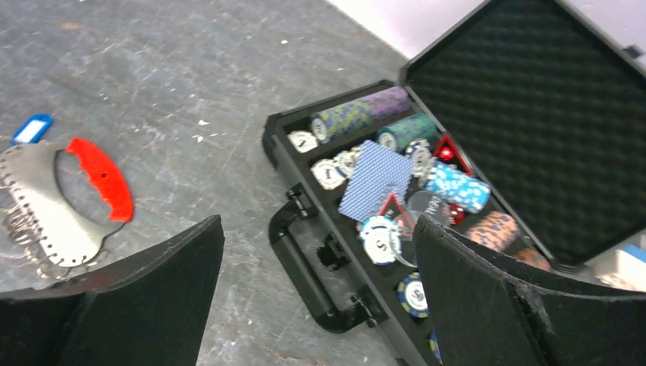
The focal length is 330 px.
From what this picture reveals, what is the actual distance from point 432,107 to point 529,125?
0.12 m

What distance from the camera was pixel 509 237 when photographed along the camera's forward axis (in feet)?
1.20

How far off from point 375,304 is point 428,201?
12.9 cm

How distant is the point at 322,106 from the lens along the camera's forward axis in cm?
40.2

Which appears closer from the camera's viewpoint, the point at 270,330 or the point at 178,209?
the point at 270,330

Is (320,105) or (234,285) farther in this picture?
(320,105)

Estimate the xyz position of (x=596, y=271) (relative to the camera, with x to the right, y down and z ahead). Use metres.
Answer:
(0.383, 0.121, 0.455)

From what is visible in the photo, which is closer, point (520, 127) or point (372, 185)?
point (372, 185)

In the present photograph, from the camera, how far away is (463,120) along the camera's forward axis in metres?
0.44

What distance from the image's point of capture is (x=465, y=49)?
44.5cm

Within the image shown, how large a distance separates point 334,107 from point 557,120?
276 millimetres

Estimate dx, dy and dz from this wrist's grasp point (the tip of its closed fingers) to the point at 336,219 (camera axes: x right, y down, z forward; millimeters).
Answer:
(17, 18, 181)

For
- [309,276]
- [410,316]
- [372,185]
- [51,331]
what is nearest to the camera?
[51,331]

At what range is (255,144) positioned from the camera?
419mm

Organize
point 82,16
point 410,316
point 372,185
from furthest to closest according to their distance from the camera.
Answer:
point 82,16, point 372,185, point 410,316

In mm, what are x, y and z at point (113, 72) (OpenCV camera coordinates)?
(-267, -144, 419)

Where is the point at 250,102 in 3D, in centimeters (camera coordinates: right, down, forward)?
(-9.7, -11.1, 44.8)

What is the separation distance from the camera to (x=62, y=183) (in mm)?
341

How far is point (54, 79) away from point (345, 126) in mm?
356

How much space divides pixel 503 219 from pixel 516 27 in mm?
253

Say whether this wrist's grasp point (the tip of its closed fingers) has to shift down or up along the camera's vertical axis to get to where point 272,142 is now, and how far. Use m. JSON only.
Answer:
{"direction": "up", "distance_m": 0.062}

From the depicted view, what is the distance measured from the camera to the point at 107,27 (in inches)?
17.73

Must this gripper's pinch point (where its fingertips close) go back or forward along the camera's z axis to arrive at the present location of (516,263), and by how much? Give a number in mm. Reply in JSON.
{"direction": "back", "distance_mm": 57}

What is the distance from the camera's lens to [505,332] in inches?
2.96

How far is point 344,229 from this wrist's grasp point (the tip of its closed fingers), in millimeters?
184

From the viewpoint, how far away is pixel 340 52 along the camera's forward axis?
0.54 m
